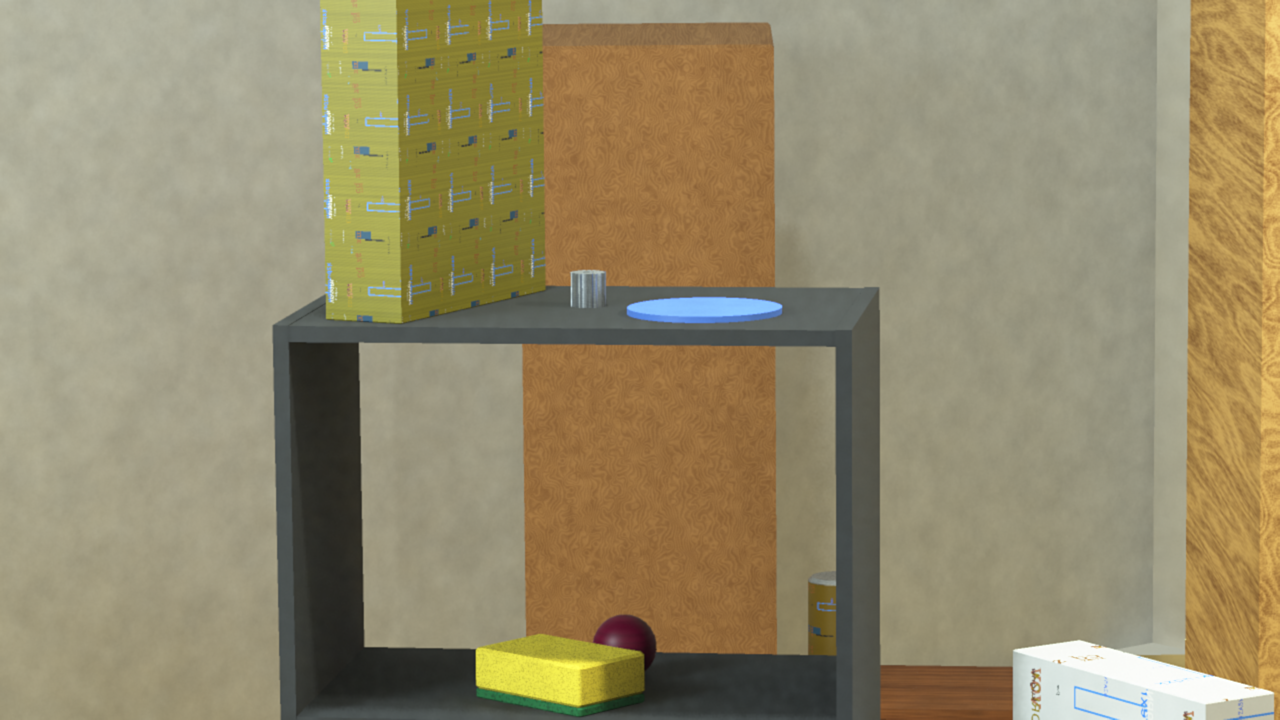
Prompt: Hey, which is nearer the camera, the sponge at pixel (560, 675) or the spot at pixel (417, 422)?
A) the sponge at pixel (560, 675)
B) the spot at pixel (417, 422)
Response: A

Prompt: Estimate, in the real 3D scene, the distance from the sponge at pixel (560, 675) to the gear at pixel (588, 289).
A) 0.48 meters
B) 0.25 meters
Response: B

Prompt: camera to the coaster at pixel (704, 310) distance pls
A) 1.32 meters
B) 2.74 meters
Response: B

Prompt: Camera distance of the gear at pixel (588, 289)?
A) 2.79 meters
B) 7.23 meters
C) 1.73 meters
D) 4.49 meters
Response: A

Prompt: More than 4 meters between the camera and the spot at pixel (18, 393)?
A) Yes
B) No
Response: A

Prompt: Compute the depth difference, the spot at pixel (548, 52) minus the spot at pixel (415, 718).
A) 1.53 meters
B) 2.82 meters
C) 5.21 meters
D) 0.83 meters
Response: B

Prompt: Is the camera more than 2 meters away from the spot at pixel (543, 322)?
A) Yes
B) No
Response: A

